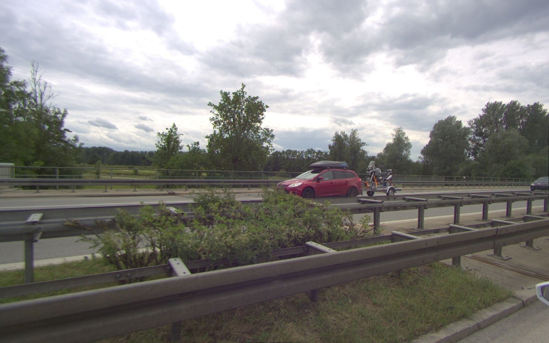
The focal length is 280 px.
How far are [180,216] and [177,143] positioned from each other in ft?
170

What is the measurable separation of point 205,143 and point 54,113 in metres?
17.7

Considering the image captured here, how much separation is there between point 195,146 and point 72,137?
12.6 metres

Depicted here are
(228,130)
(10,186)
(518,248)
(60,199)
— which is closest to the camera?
(518,248)

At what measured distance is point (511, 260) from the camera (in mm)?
4721

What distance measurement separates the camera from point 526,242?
5.63 metres

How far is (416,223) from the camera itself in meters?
5.76

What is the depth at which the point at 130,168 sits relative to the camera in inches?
615

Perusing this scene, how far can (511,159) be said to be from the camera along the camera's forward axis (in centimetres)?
7941

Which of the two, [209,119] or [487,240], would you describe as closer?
[487,240]

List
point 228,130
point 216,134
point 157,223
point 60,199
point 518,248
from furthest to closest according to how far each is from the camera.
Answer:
point 216,134, point 228,130, point 60,199, point 518,248, point 157,223

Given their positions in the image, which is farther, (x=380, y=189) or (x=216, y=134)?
(x=216, y=134)

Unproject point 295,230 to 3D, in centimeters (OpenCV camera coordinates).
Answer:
(21, 61, 315)

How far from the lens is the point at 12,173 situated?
43.3 feet

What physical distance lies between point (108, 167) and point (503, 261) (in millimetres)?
16582

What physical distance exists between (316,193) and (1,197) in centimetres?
1293

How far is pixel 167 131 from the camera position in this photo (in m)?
49.6

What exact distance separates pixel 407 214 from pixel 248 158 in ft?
97.8

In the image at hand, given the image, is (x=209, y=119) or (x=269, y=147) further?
(x=269, y=147)

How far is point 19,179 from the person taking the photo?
40.7ft

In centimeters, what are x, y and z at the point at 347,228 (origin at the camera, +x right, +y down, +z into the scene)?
(86, 64, 343)

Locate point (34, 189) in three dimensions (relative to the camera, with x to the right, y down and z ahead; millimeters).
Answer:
(-11308, 697, 13152)

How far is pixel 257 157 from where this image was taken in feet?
112
